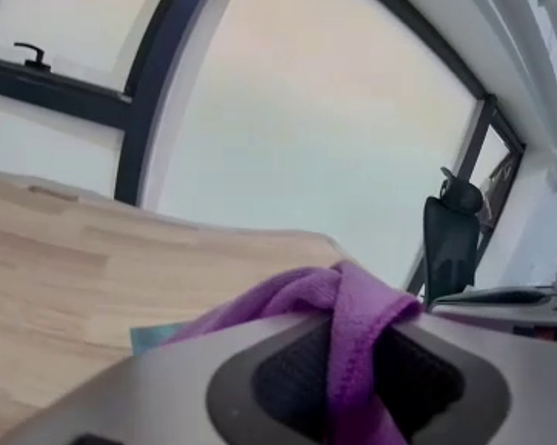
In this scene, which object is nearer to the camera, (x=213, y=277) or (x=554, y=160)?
(x=213, y=277)

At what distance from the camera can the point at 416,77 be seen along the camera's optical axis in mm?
911

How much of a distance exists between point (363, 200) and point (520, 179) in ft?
6.145

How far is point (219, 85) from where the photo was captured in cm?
75.6

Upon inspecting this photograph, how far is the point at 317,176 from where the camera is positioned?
39.43 inches

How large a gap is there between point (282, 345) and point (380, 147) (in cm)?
115.7

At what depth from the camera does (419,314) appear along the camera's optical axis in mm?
75

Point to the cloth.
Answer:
(365, 419)

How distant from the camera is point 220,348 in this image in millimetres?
73

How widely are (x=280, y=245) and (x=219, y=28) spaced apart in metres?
0.756

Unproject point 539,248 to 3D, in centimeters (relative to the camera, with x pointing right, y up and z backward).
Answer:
(235.6, -34.6, -128.9)

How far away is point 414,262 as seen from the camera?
1456mm

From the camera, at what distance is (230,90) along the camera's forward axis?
771 mm

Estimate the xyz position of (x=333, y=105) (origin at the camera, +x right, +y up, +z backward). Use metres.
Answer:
(0.211, 0.496, -0.885)

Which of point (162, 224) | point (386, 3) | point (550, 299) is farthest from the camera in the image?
point (386, 3)

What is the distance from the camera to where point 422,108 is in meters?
1.001

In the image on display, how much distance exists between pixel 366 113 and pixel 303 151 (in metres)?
0.360

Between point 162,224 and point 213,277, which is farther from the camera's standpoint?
point 162,224
